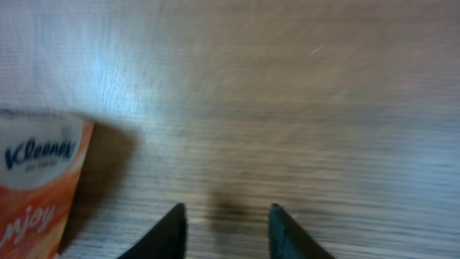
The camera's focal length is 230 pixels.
finger alignment to the orange Kleenex pack ... 3 inches left, then 1 inch up
